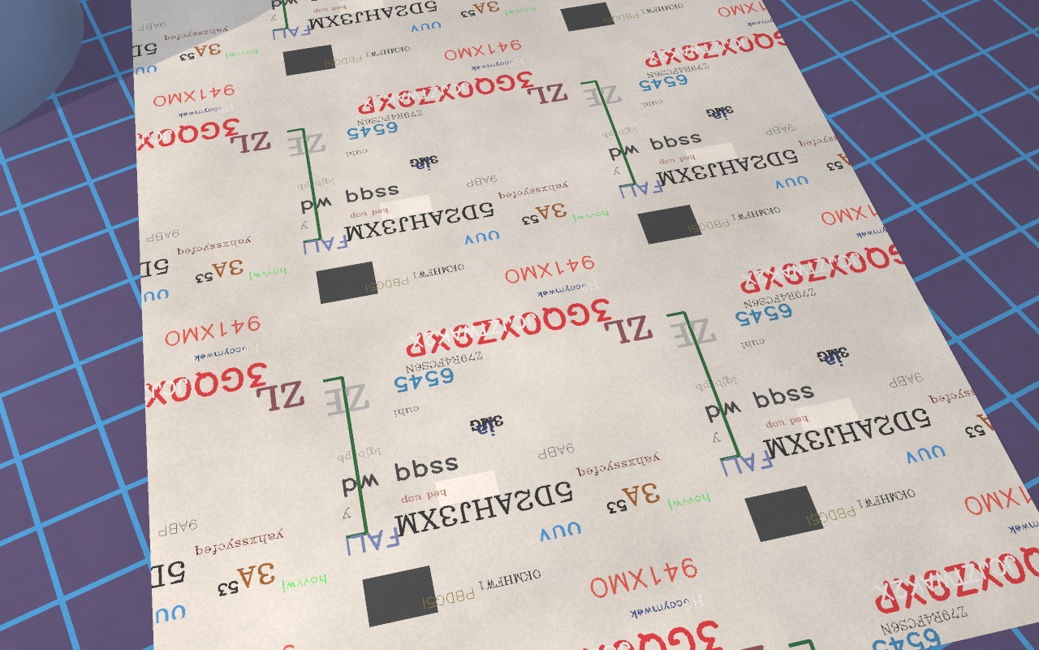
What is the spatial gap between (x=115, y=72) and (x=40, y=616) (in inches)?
7.24

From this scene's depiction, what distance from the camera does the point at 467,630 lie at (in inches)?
10.02

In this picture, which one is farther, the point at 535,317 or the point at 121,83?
the point at 121,83

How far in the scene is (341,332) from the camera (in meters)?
0.303

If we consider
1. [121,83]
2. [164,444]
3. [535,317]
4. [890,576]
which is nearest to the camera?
[890,576]

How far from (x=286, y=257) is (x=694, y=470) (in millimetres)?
129

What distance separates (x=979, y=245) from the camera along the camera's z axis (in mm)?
319

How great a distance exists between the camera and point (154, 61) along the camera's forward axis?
36.6 cm

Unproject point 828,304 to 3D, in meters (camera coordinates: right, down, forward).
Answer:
(0.085, -0.006, 0.307)

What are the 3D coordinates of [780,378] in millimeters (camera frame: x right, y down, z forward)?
(68, 14, 293)

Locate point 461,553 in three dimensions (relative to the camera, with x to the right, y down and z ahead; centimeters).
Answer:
(-1.4, 5.4, 26.6)

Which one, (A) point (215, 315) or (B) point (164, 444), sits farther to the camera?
(A) point (215, 315)

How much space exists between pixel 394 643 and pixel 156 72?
209 mm

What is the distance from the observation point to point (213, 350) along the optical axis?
0.300m

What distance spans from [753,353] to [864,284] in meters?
0.040

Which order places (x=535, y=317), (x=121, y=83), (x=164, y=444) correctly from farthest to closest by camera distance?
(x=121, y=83) → (x=535, y=317) → (x=164, y=444)

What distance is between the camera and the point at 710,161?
33.8 cm

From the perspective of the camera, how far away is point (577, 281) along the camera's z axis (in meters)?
0.312

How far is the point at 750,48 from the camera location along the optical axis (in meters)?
0.367

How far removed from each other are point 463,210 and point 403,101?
5.0 cm

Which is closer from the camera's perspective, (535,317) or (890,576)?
(890,576)

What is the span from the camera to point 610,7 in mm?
380

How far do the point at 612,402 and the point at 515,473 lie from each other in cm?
3.2
